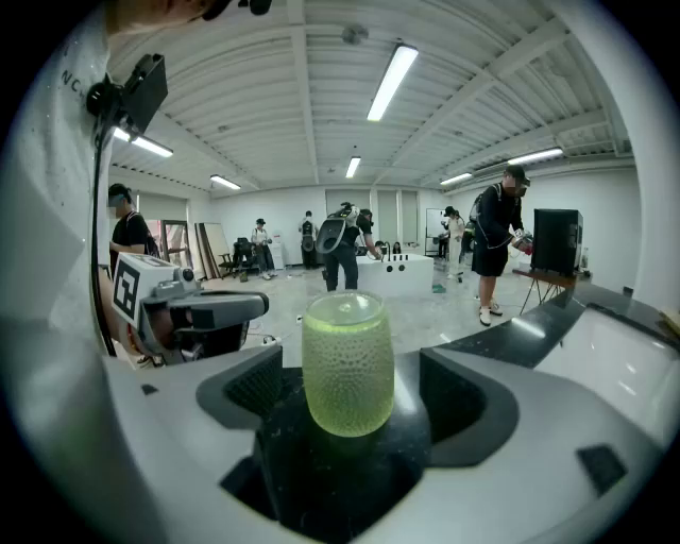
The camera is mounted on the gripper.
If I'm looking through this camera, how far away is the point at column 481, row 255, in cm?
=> I'd estimate 142.0cm.
